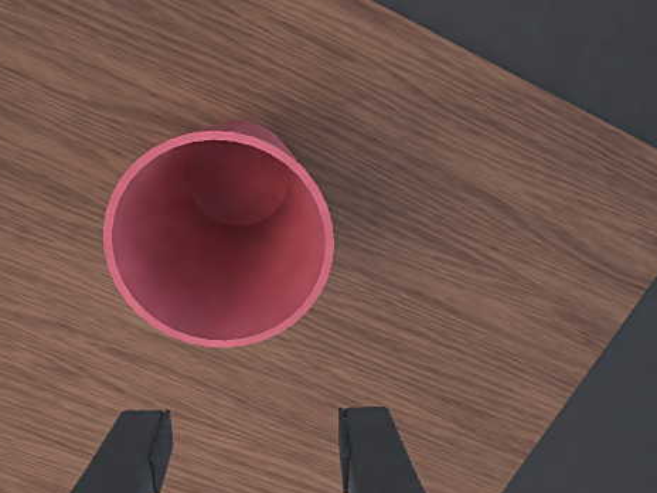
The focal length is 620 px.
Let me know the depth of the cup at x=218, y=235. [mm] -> 308 mm
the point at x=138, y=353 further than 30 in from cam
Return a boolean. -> False
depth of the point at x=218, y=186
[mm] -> 315 mm
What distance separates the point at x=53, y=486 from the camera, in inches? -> 14.8 in
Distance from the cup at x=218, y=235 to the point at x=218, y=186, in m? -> 0.026 m
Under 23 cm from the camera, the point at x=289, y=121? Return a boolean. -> False
